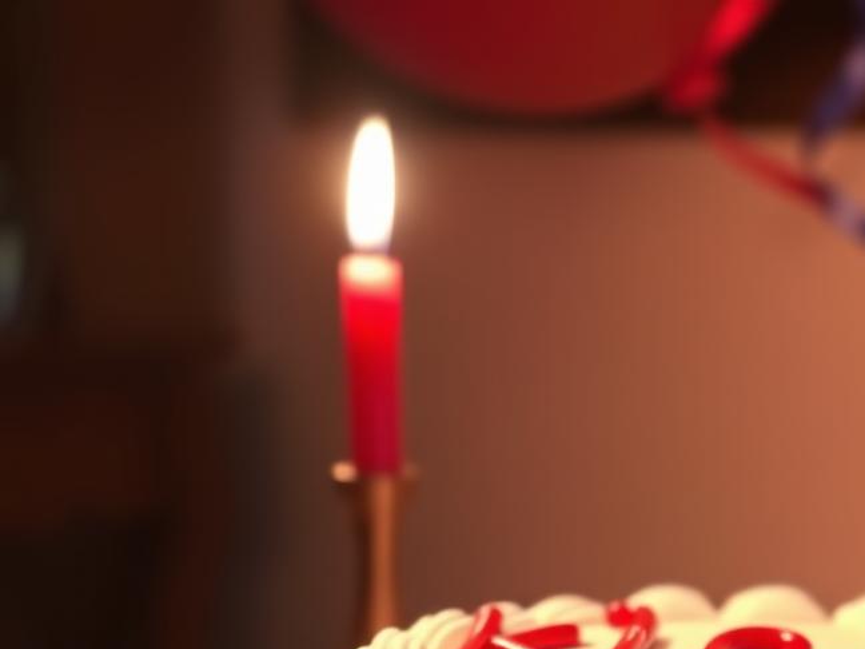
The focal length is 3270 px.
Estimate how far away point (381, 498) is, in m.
1.006
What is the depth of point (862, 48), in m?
1.293
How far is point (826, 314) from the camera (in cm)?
135.9
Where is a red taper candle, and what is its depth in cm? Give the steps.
Pixel: (371, 303)
Edges: (371, 118), (377, 473)
Size in pixels = sqrt((377 - 371)^2 + (473 - 118)^2) = 355 px
True size: about 10.8 cm
Depth = focal length * true size / size in pixels = 3270 * 10.8 / 355 = 99.5 cm
